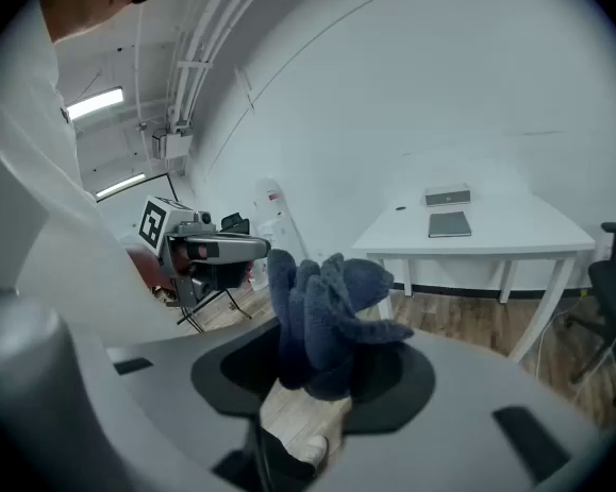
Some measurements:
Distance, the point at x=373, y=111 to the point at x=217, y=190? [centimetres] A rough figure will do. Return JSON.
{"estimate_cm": 292}
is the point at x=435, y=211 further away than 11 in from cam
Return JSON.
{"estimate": true}
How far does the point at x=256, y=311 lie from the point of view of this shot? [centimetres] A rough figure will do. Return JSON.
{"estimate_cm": 171}
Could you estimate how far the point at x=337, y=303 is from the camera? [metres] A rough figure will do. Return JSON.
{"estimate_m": 0.09}
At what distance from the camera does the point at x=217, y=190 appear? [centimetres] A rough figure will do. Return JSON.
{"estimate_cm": 272}
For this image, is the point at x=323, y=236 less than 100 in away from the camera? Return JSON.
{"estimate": true}
